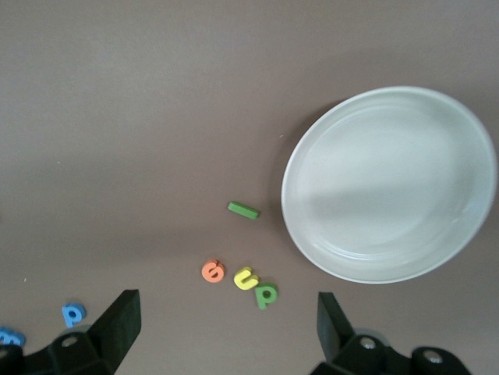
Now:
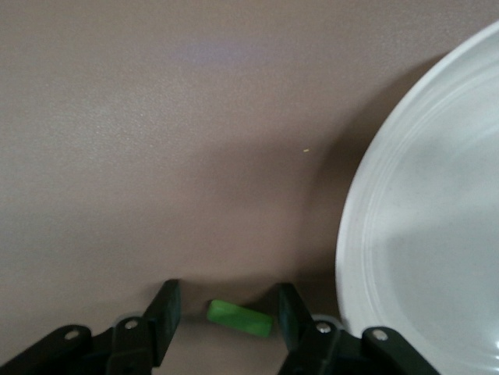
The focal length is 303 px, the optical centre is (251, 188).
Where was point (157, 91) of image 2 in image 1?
[213, 101]
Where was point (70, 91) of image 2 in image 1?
[171, 97]
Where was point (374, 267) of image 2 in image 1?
[305, 191]
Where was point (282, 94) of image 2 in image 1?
[271, 108]
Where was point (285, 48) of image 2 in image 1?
[274, 87]
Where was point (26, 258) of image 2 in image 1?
[142, 175]
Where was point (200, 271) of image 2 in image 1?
[226, 187]
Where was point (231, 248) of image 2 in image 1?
[241, 177]
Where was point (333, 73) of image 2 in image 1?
[295, 101]
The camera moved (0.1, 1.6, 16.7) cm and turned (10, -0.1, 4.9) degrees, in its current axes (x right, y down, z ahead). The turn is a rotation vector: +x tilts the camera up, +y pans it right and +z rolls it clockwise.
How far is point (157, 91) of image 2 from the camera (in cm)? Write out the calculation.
In image 1: (213, 101)
Lens distortion: small
Without the rotation = (213, 101) rotated by (-10, 0.1, -4.9) degrees = (210, 159)
Parallax in y = 159 - 91 = 68 px
Pixels from centre = 159 - 188 = -29 px
Depth = (focal length · move down - pixels from centre · move ahead) / parallax = (303 · 1.6 - (-29) · 16.7) / 68 = (484.8 - (-484.3)) / 68 = 969.1 / 68 = 14.3 cm
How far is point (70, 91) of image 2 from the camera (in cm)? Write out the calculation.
In image 1: (171, 97)
Lens distortion: small
Without the rotation = (171, 97) rotated by (-10, 0.1, -4.9) degrees = (169, 159)
Parallax in x = 169 - 70 = 99 px
Pixels from centre = 169 - 251 = -82 px
Depth = (focal length · move right - pixels from centre · move ahead) / parallax = (303 · 0.1 - (-82) · 16.7) / 99 = (30.3 - (-1369.4)) / 99 = 1399.7 / 99 = 14.1 cm
